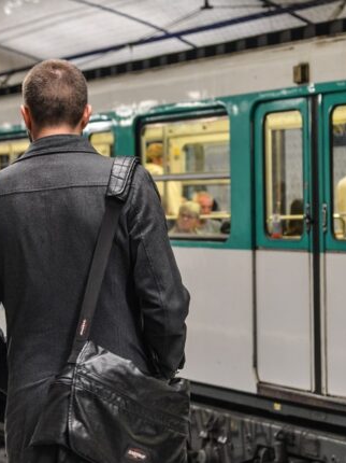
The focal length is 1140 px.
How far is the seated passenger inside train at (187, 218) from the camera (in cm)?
829.7
